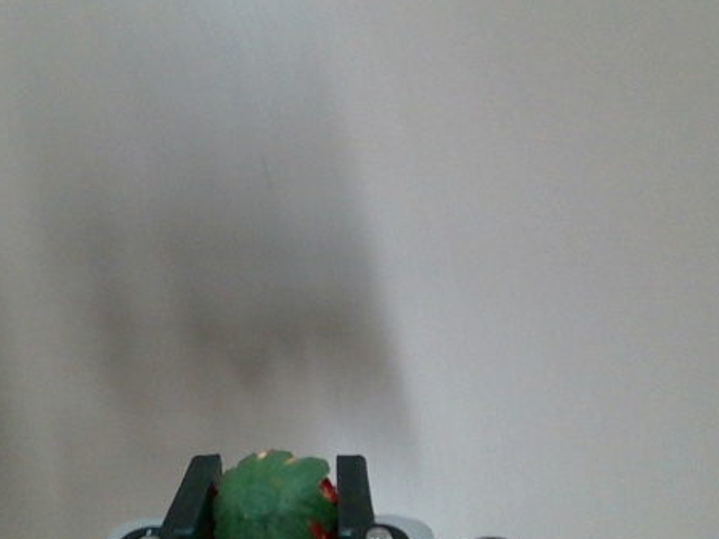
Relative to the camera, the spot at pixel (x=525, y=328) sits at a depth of 26 cm.
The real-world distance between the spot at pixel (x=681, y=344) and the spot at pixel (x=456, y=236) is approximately 10 cm.
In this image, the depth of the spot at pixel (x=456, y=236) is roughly 26 cm.
